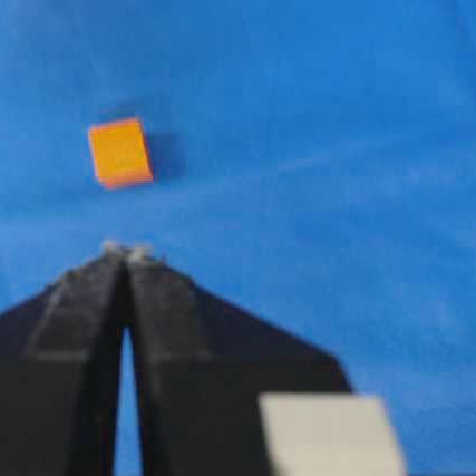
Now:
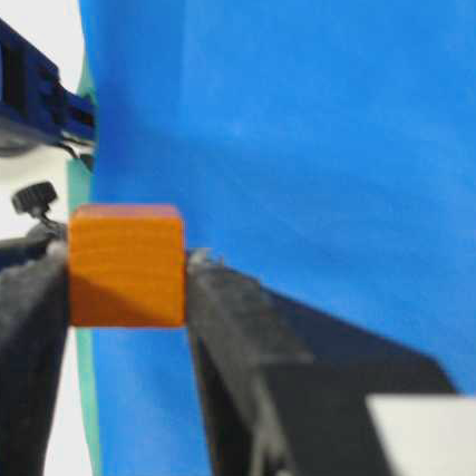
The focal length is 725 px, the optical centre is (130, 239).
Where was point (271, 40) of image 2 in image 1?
out of view
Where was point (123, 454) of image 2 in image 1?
out of view
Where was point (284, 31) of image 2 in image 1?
out of view
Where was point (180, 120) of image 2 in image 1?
out of view
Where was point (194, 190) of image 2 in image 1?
out of view
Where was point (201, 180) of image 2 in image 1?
out of view
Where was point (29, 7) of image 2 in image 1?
out of view
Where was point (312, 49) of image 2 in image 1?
out of view
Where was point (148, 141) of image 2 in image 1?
out of view
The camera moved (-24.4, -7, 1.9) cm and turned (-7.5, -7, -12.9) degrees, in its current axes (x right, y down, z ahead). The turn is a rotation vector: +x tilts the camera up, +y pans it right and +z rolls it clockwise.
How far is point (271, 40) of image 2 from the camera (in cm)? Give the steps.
Same point in image 1: out of view, so can't triangulate
Estimated depth ≈ 38.7 cm
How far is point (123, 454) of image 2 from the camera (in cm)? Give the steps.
Same point in image 1: out of view, so can't triangulate
Estimated depth ≈ 39.4 cm
